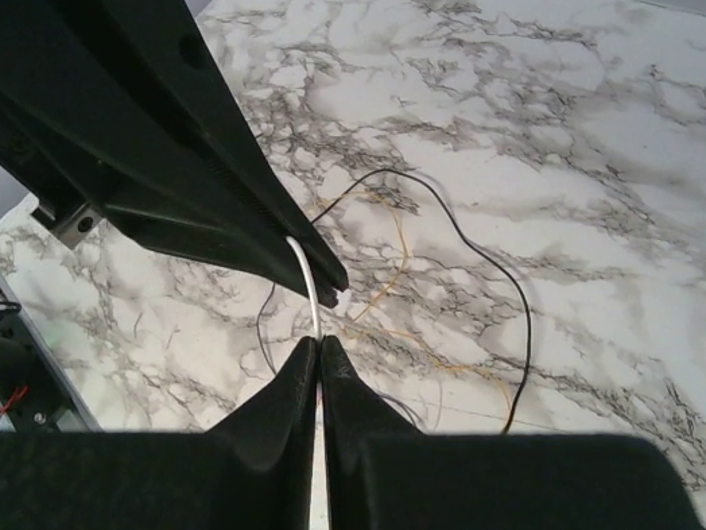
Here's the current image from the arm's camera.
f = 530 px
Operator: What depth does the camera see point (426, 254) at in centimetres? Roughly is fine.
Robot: 51 centimeters.
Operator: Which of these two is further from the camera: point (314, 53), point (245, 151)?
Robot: Point (314, 53).
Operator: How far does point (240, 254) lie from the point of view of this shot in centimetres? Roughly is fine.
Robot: 17 centimeters.
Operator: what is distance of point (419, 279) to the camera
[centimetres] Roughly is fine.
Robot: 50 centimeters.
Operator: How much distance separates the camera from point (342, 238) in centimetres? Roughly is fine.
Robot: 55 centimeters.
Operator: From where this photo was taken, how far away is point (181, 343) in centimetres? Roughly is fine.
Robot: 56 centimeters.
